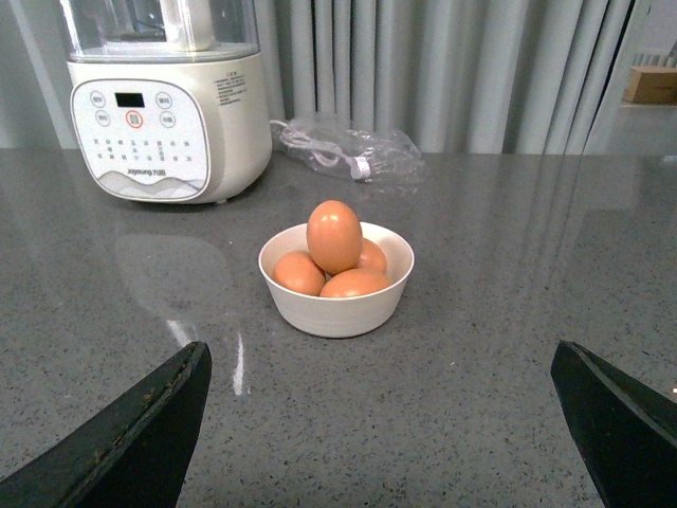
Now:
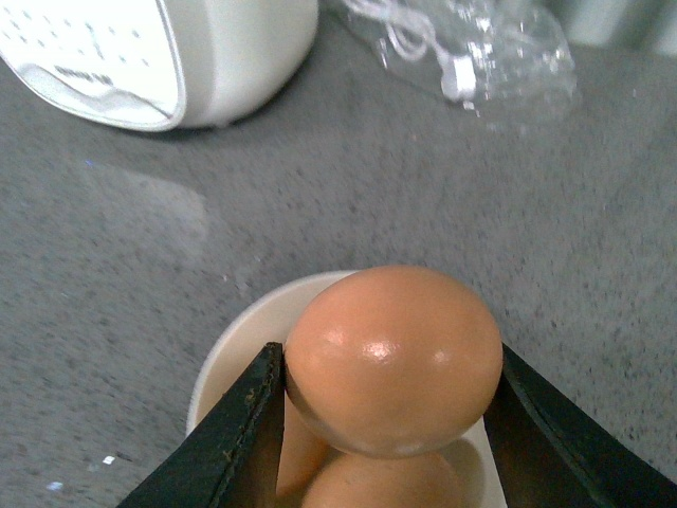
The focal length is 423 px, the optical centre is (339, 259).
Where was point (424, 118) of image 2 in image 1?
[344, 189]
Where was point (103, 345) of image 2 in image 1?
[183, 291]
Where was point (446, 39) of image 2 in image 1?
[349, 151]
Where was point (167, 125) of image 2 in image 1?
[196, 196]
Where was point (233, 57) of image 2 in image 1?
[234, 156]
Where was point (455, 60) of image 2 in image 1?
[356, 158]
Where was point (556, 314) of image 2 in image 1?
[432, 250]
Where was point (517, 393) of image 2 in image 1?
on the gripper
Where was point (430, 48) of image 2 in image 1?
[340, 157]
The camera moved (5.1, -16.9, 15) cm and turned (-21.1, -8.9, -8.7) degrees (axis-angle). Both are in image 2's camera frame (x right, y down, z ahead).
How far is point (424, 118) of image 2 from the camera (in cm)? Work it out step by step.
In image 1: (344, 189)
Lens distortion: small
Without the rotation = (344, 189) rotated by (21.1, 8.9, 8.7) degrees = (442, 15)
Disparity in y = 15 - 118 = -103 px
Pixels from centre = 15 - 259 = -244 px
Depth = (focal length × move down - pixels from centre × move ahead) / disparity = (423 × (-16.9) - (-244) × 15) / (-103) = (-7148.7 - (-3660)) / (-103) = -3488.7 / (-103) = 33.9 cm
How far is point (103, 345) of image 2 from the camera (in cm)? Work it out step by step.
In image 1: (183, 291)
Lens distortion: small
Without the rotation = (183, 291) rotated by (21.1, 8.9, 8.7) degrees = (258, 114)
Disparity in y = 114 - 345 = -231 px
Pixels from centre = 114 - 259 = -145 px
Depth = (focal length × move down - pixels from centre × move ahead) / disparity = (423 × (-16.9) - (-145) × 15) / (-231) = (-7148.7 - (-2175)) / (-231) = -4973.7 / (-231) = 21.5 cm
